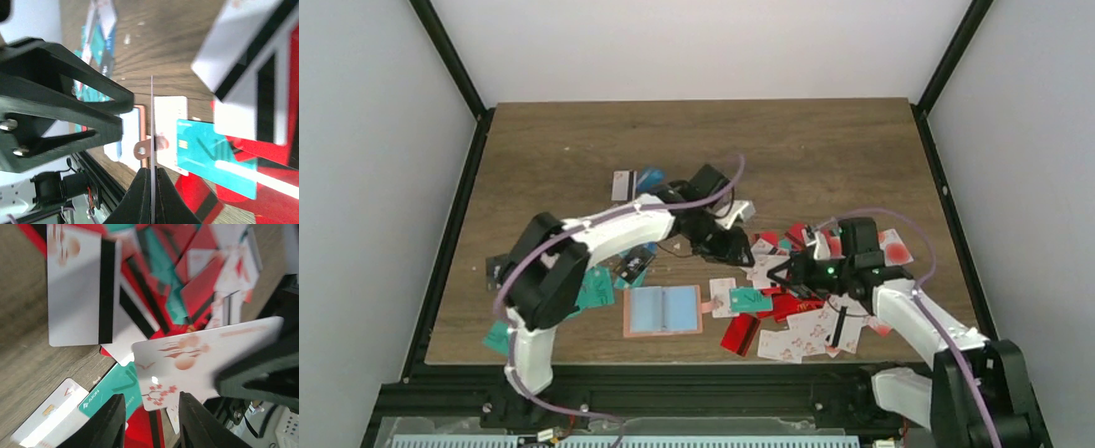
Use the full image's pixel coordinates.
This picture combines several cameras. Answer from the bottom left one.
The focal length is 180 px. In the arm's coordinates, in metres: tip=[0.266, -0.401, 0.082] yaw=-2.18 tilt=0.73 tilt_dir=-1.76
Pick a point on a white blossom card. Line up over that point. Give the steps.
White blossom card: pixel (200, 357)
Going straight down, the gripper lands at: (93, 367)
Gap right in the picture ≈ 0.030 m
Gap up in the picture ≈ 0.021 m
Picture right, in the arm's axes = (cos(yaw), sin(yaw)) = (cos(-2.18), sin(-2.18)) = (-0.572, -0.820)
Picture up, in the arm's axes = (-sin(yaw), cos(yaw)) = (0.820, -0.572)
Move = gap right · picture right + gap up · picture up = 0.030 · (-0.572, -0.820) + 0.021 · (0.820, -0.572) = (0.000, -0.037) m
Target = tip + move = (0.266, -0.401) + (0.000, -0.037) = (0.266, -0.438) m
Distance to move = √(0.000² + (-0.037)²) = 0.037 m
Lined up before the move (within 0.02 m)? 0.037 ≥ 0.02, so no
